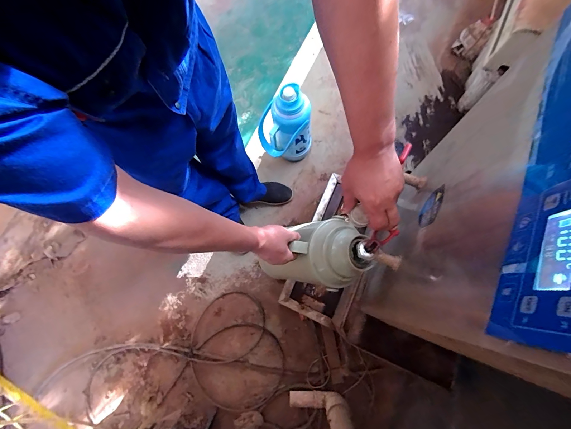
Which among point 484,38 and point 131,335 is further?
point 484,38

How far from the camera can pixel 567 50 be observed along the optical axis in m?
0.25

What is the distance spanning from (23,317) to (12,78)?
1.42 metres

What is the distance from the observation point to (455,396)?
2.214 ft

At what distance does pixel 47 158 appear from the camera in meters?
0.22

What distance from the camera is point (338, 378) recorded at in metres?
0.99

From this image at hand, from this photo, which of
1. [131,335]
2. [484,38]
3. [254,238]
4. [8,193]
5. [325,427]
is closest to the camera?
[8,193]

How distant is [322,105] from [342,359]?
1125 mm

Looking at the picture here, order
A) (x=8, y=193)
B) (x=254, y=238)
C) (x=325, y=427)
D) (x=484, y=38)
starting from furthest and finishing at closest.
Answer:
(x=484, y=38), (x=325, y=427), (x=254, y=238), (x=8, y=193)

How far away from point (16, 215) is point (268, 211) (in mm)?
1022

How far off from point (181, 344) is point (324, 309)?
608 millimetres

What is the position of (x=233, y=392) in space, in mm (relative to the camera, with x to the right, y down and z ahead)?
(-198, 680, 1026)

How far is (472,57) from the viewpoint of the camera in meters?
1.28

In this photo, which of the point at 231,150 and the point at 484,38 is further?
the point at 484,38

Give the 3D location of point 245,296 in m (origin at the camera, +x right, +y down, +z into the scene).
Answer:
(-0.168, 0.339, 1.115)

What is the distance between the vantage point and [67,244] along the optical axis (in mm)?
1209

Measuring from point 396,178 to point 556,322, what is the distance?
0.27 meters

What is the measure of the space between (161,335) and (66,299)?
442 mm

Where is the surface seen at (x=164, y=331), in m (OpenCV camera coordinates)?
(-0.499, 0.480, 1.102)

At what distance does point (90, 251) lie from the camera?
1.21 m

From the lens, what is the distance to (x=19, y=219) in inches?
43.36

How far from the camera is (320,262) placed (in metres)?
0.56

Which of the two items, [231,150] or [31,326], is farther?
[31,326]
